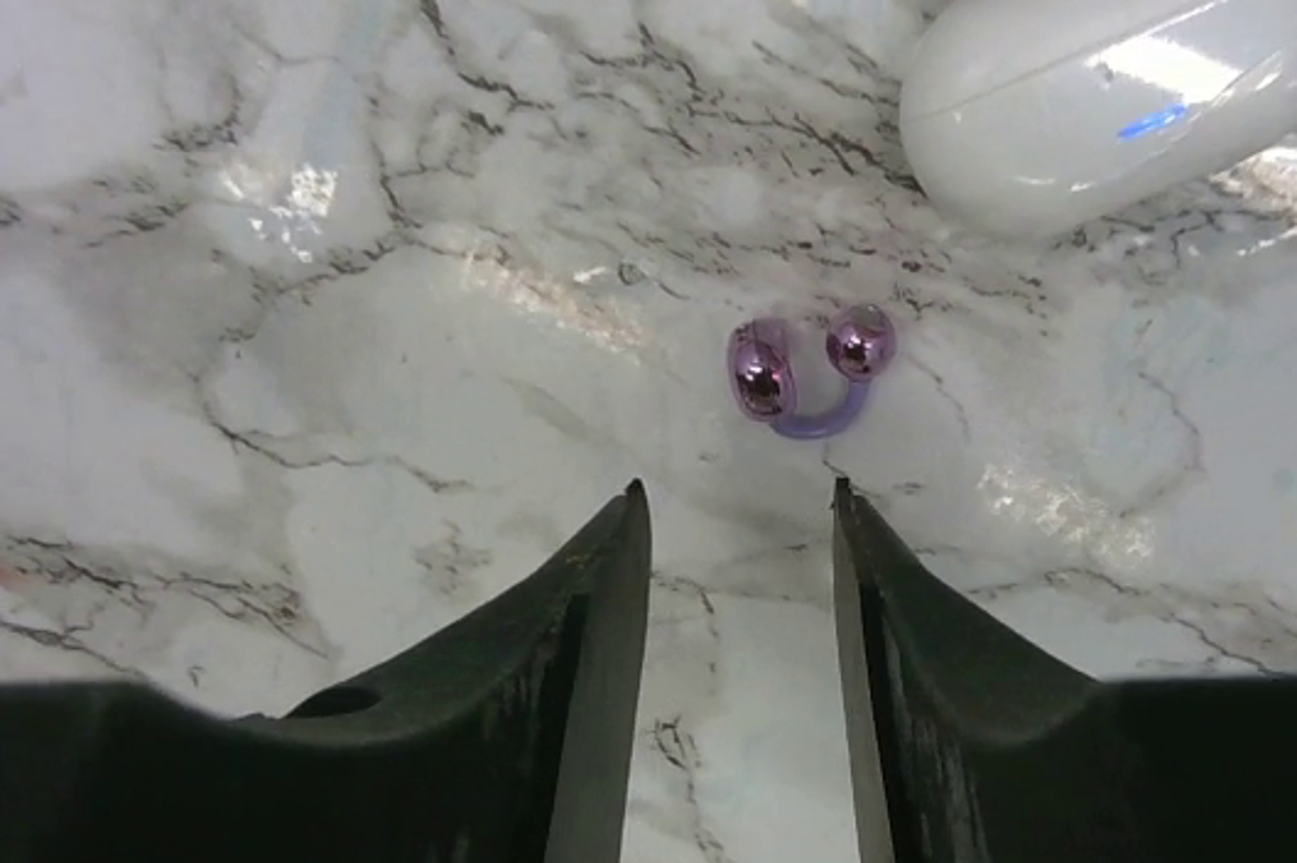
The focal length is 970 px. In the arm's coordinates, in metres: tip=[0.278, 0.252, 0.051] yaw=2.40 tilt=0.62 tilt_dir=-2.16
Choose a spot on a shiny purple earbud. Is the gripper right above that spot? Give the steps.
Shiny purple earbud: pixel (861, 339)
Where the gripper would land: (766, 445)
Error right in the picture ~ 0.018 m
Error up in the picture ~ 0.022 m
Picture right, in the arm's axes = (cos(yaw), sin(yaw)) = (cos(2.40), sin(2.40)) = (-0.737, 0.675)
Picture up, in the arm's axes = (-sin(yaw), cos(yaw)) = (-0.675, -0.737)
Move = error right * picture right + error up * picture up = 0.018 * (-0.737, 0.675) + 0.022 * (-0.675, -0.737) = (-0.028, -0.004) m
New position = tip + move = (0.278, 0.252) + (-0.028, -0.004) = (0.250, 0.248) m
Distance to move = sqrt((-0.028)**2 + (-0.004)**2) = 0.028 m
Lined up (within 0.02 m)? 0.028 >= 0.02, so no
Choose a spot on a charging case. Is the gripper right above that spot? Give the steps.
Charging case: pixel (1106, 74)
Where the gripper would land: (766, 445)
Error right in the picture ~ 0.052 m
Error up in the picture ~ 0.066 m
Picture right, in the arm's axes = (cos(yaw), sin(yaw)) = (cos(2.40), sin(2.40)) = (-0.737, 0.675)
Picture up, in the arm's axes = (-sin(yaw), cos(yaw)) = (-0.675, -0.737)
Move = error right * picture right + error up * picture up = 0.052 * (-0.737, 0.675) + 0.066 * (-0.675, -0.737) = (-0.083, -0.014) m
New position = tip + move = (0.278, 0.252) + (-0.083, -0.014) = (0.195, 0.238) m
Distance to move = sqrt((-0.083)**2 + (-0.014)**2) = 0.084 m
Lined up (within 0.02 m)? 0.084 >= 0.02, so no
